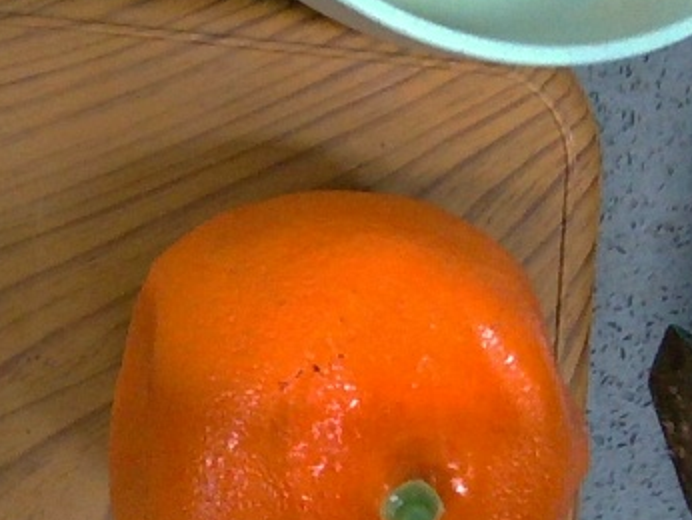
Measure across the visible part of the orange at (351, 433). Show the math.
True span ~ 6.6 cm
Endpoints: (113, 433), (585, 433)
Span in the image = 585 - 113 = 472 px
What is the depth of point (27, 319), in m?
0.142
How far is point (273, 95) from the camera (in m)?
0.154
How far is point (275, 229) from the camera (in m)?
0.112
